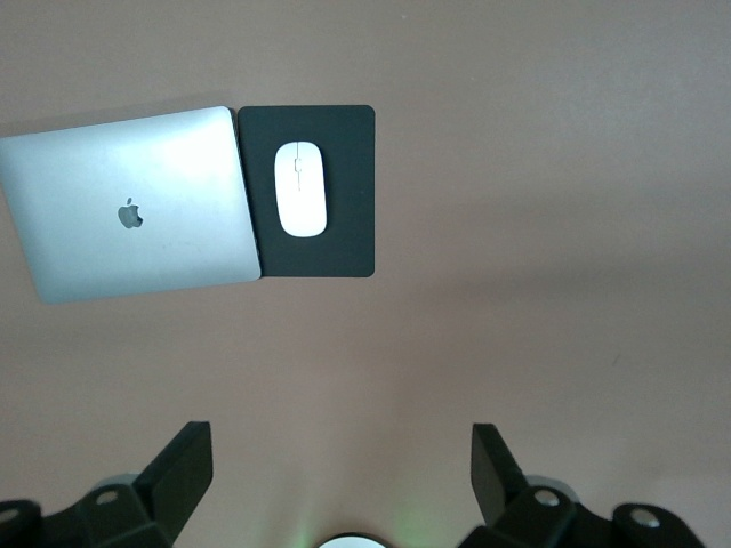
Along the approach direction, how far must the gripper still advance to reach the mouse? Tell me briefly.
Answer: Close to 38.1 centimeters.
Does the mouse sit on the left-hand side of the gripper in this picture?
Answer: Yes.
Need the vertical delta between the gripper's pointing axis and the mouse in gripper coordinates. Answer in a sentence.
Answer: Jog 17.1 centimeters up.
